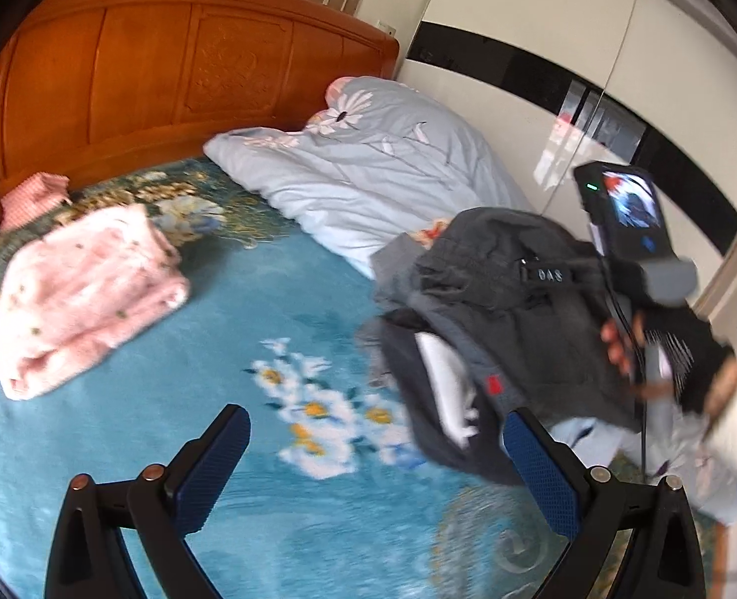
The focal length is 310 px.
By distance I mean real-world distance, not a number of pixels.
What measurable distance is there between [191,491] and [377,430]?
27.2cm

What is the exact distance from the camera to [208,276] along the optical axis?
16.50 inches

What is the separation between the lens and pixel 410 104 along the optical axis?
2.585 ft

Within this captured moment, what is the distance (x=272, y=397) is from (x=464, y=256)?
10.40 inches

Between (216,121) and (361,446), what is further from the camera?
(216,121)

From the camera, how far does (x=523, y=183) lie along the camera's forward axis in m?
1.230

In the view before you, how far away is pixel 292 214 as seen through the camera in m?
0.580

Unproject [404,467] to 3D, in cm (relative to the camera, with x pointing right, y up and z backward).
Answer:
(3.7, -17.4, -28.2)

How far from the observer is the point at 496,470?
0.246 metres

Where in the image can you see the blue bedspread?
(270, 315)

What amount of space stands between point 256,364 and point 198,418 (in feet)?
0.312

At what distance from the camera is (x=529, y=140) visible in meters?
1.136

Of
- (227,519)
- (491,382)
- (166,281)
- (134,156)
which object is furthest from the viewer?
(134,156)

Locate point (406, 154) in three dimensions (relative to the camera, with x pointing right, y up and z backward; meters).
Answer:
(0.096, 0.379, -0.733)

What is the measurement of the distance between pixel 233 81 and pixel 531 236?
0.951 m

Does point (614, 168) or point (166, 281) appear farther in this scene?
point (166, 281)

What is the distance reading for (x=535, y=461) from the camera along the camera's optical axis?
7.7 cm

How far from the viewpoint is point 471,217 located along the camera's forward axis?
342 millimetres
